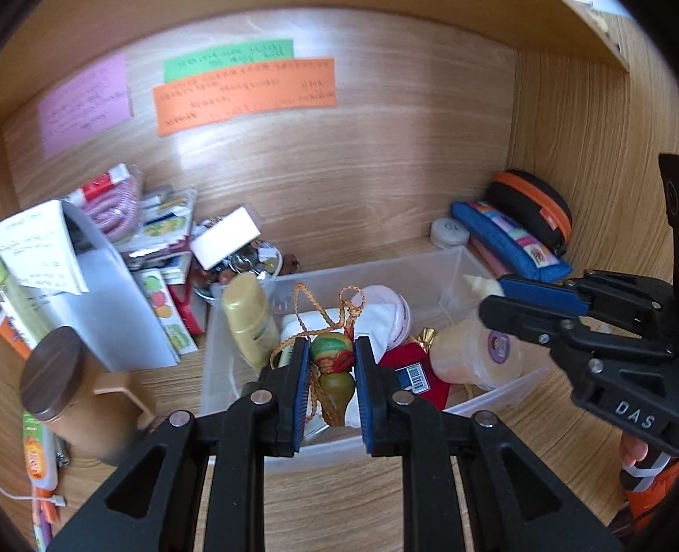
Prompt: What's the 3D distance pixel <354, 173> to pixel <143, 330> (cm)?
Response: 31.3

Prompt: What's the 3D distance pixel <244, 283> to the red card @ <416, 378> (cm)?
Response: 16.4

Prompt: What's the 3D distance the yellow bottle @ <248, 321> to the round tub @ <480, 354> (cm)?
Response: 17.1

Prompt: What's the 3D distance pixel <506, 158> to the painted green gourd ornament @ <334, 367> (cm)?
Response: 48.5

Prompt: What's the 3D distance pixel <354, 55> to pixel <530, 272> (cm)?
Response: 33.8

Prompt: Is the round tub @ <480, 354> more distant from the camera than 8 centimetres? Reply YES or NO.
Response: YES

